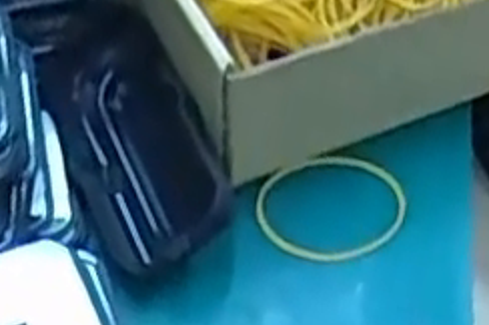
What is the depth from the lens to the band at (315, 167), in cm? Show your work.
Edge pixels: (255, 209), (407, 209)
True size across the view ~ 6.0 cm
Size in the image = 407 - 255 = 152 px
Focal length ~ 1220 px
Distance = focal length * true size / size in the image = 1220 * 6.0 / 152 = 48.2 cm
